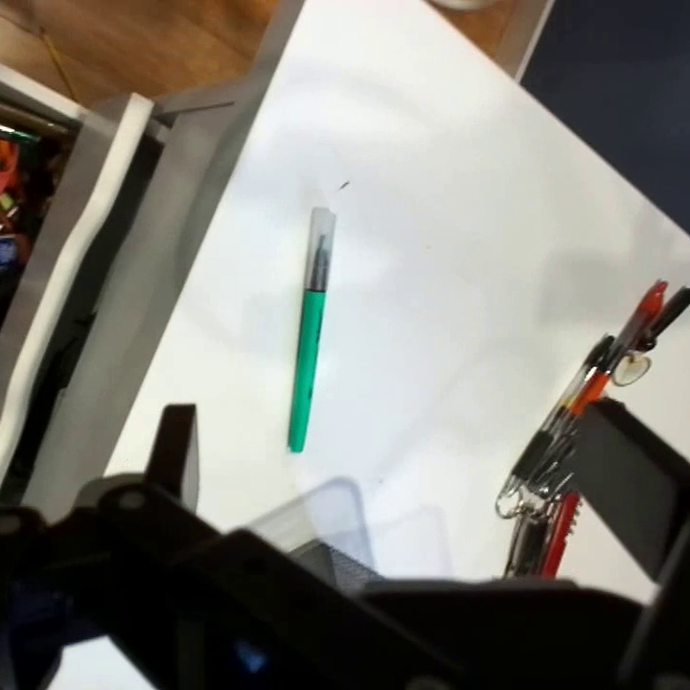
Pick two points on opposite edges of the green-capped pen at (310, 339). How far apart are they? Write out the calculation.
True span ≈ 13.6 cm
Endpoints: (299, 451), (324, 208)
Span in the image = √((324 - 299)² + (451 - 208)²) = 244 px
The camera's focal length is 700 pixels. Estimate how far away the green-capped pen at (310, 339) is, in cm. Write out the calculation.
Distance = focal length × true span / span in the image = 700 × 13.6 / 244 = 39.0 cm
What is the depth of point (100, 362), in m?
0.454
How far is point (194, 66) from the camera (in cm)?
106.9
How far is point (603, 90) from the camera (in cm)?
110.9
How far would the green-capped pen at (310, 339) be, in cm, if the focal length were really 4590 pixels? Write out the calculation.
Distance = focal length × true span / span in the image = 4590 × 13.6 / 244 = 255.8 cm
